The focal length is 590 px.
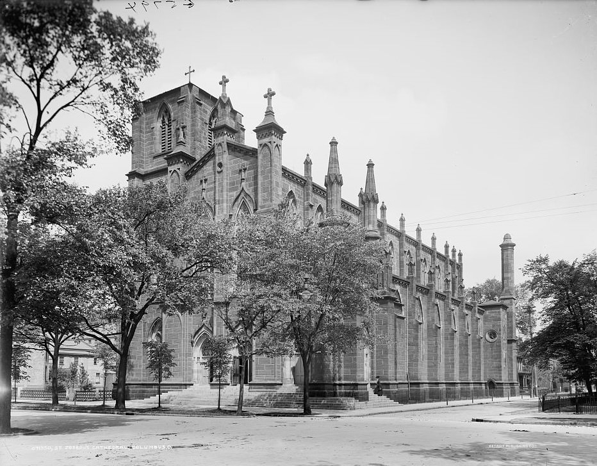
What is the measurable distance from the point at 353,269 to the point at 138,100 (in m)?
15.4

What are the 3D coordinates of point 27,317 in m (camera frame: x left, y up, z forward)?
(9.15, -2.85, 19.83)

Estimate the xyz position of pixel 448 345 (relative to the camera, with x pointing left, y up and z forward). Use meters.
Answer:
(-14.27, -10.70, 56.12)

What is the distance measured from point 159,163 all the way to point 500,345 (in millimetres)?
38853

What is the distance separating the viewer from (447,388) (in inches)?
2082

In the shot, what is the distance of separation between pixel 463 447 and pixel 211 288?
15214 millimetres

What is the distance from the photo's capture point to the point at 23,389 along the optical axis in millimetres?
57156

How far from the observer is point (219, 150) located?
4291 cm

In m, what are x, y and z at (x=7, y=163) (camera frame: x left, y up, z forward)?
(7.57, 1.80, 15.29)

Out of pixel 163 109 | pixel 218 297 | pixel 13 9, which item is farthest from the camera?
pixel 163 109

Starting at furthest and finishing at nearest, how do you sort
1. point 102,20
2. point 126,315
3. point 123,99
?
point 126,315
point 123,99
point 102,20

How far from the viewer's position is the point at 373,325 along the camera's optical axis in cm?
3481

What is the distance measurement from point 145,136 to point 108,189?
24.5m

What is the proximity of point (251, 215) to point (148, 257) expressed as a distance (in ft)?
40.7

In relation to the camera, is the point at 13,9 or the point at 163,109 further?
the point at 163,109

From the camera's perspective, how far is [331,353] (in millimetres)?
33000

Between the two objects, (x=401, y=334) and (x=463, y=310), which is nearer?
(x=401, y=334)

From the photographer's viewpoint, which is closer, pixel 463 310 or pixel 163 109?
pixel 163 109

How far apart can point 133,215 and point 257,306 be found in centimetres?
757

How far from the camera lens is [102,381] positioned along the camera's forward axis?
67.4m

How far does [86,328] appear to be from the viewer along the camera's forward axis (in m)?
34.2

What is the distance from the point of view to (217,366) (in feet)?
101

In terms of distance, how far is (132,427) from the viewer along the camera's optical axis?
69.9 ft
